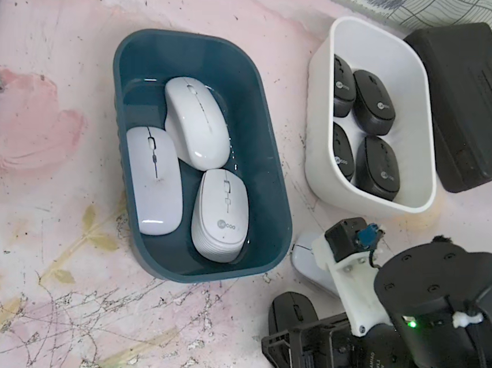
Quick one: tapping the white mouse at (195, 118) to move it nearer the black mouse at (375, 114). right or left side, as seen in the image?
Left
Suppose the white mouse at (195, 118) is moved to where the black mouse at (375, 114) now sits. Which way does it go in the image, left or right?
Right
